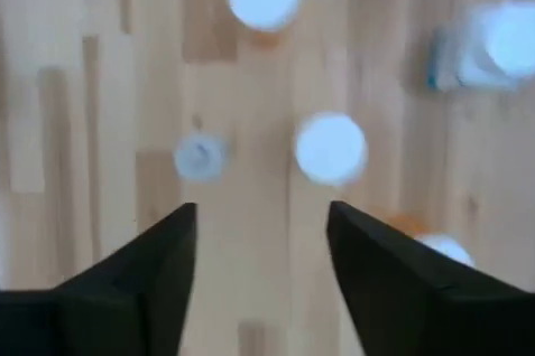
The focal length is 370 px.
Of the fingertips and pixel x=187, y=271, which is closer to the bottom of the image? pixel x=187, y=271
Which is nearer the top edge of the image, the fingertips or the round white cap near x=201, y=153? the round white cap near x=201, y=153
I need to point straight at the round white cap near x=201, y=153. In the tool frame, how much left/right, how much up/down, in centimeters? left by 3.6, down by 5.0
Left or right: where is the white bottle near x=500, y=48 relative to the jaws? right
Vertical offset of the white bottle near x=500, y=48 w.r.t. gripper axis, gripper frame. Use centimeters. up by 4.2
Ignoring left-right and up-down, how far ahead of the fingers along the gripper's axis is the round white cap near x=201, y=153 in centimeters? 19.5
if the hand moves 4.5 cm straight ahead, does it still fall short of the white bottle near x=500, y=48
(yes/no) yes
